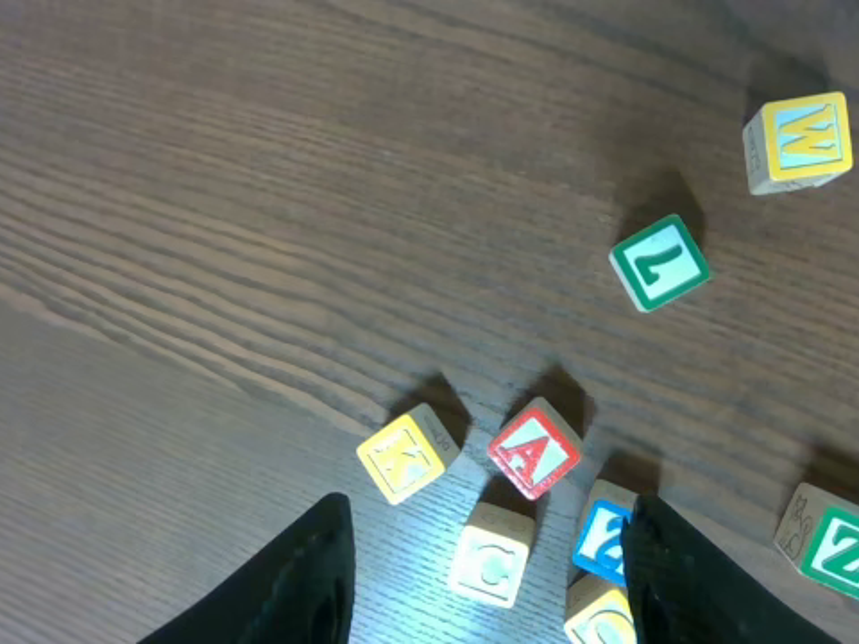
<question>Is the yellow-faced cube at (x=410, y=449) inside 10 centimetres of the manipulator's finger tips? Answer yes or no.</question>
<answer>No.</answer>
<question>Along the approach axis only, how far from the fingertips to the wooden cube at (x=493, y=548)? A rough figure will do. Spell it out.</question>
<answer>Eleven centimetres.</answer>
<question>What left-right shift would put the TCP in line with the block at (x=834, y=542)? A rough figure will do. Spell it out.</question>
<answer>Right: fourteen centimetres.</answer>
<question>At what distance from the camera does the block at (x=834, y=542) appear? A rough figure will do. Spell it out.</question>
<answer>Twenty-two centimetres.</answer>
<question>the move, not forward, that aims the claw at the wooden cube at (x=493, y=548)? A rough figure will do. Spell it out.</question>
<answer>Right: zero centimetres and down: twelve centimetres.</answer>
